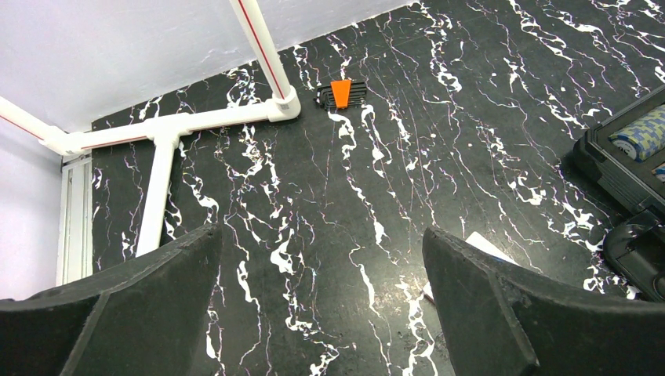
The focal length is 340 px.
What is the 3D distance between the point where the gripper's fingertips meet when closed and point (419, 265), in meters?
0.28

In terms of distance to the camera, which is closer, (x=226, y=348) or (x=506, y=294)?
(x=506, y=294)

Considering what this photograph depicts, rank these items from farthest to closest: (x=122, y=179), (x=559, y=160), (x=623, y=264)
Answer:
(x=122, y=179) → (x=559, y=160) → (x=623, y=264)

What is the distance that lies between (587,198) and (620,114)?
99mm

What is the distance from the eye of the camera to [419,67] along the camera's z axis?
0.51 m

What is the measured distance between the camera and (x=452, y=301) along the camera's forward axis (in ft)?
0.38

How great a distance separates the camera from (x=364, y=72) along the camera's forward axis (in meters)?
0.53

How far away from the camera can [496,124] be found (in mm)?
453

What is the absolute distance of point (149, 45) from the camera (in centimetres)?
50.2

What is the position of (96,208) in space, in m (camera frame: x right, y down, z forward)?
(-0.343, 0.026, 0.500)

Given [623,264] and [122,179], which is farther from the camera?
[122,179]

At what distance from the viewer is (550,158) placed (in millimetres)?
421

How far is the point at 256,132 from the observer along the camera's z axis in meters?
0.51

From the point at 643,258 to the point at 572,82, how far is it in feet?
0.82

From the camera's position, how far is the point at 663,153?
0.35 meters

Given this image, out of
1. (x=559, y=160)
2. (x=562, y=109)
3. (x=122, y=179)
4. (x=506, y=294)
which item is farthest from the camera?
(x=122, y=179)

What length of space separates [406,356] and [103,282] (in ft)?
1.13

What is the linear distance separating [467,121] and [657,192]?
211 mm

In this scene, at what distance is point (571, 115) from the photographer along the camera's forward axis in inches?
17.34

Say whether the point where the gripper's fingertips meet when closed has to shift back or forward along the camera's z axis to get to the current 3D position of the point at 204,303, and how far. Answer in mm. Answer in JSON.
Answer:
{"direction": "back", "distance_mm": 19}

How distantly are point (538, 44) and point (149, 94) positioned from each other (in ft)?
2.04

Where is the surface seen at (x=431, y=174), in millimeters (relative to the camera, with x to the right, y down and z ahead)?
(136, -22, 438)

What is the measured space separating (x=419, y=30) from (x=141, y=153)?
1.584 feet

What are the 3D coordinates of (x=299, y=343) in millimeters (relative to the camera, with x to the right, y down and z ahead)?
(-30, 171, 380)

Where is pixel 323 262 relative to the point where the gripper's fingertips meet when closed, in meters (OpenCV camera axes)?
(-0.001, 0.069, 0.265)

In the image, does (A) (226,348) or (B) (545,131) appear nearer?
(A) (226,348)

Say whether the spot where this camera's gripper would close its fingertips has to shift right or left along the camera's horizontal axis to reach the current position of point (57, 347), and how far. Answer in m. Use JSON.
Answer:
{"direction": "left", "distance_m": 0.046}
